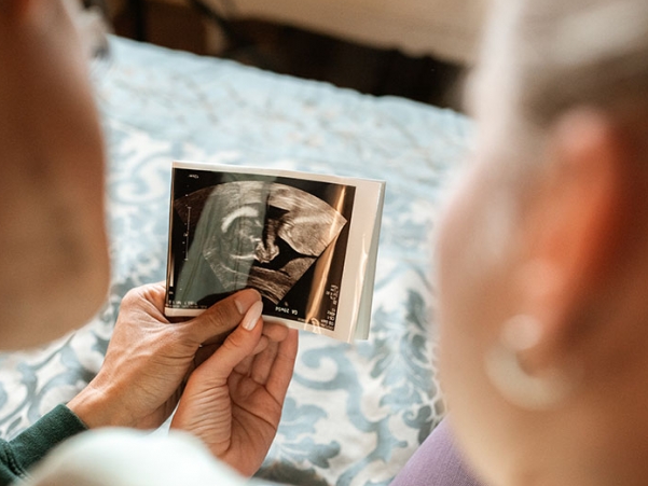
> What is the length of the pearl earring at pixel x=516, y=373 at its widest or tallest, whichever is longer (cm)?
3
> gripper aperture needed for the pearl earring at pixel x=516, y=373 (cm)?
2
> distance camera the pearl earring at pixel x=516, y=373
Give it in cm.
33
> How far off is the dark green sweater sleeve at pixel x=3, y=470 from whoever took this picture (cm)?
51
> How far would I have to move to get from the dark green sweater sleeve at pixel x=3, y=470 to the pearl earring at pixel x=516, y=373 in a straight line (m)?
0.29
